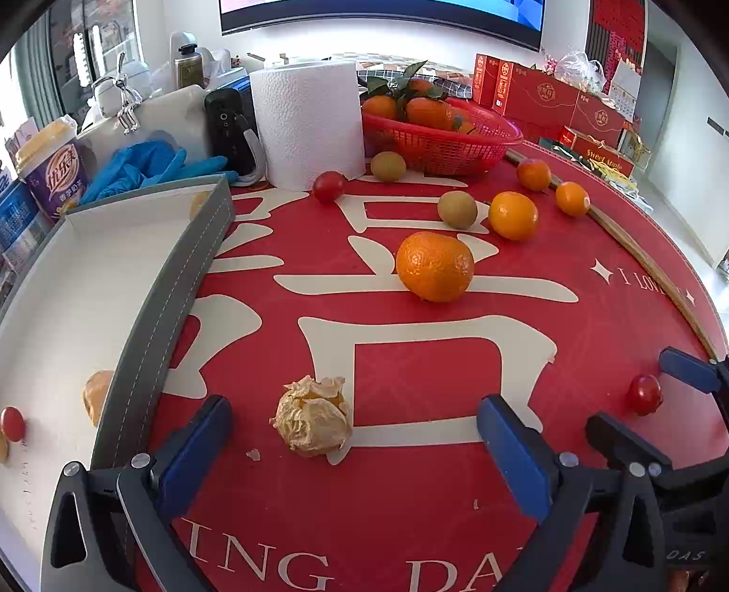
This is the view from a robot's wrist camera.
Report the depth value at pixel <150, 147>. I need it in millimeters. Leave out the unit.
183
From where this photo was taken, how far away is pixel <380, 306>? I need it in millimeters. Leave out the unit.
145
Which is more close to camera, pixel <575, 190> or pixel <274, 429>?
pixel <274, 429>
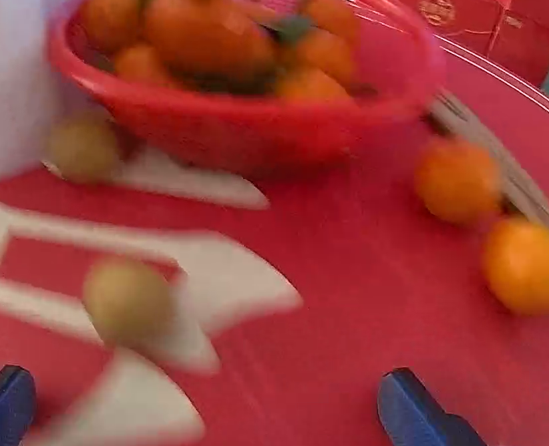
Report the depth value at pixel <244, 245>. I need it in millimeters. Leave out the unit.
144
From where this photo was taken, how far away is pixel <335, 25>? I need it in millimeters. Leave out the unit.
183
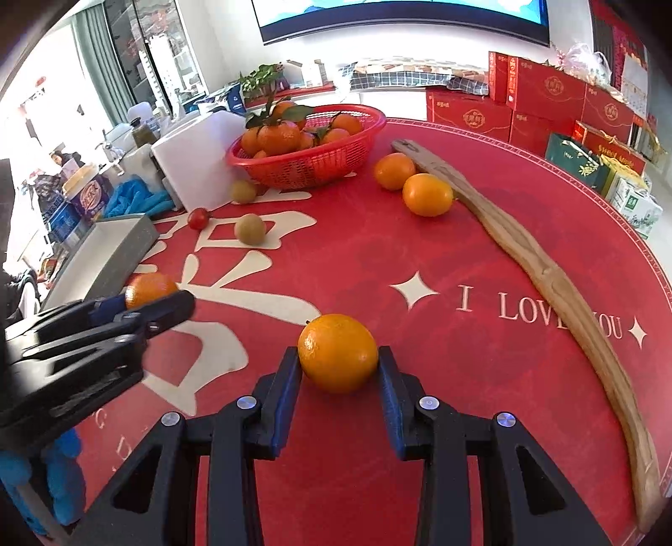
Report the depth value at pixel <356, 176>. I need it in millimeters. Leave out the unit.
241
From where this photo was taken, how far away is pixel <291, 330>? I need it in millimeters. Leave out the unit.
150
